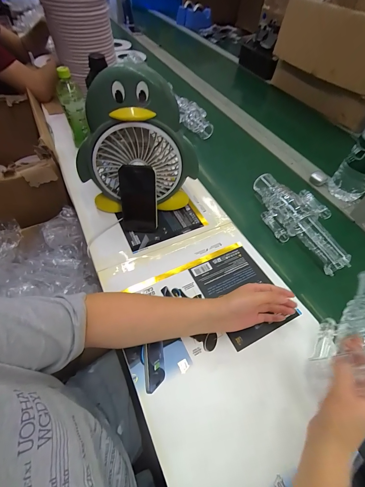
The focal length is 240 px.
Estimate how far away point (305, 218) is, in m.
0.533
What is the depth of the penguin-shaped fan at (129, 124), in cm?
51.6
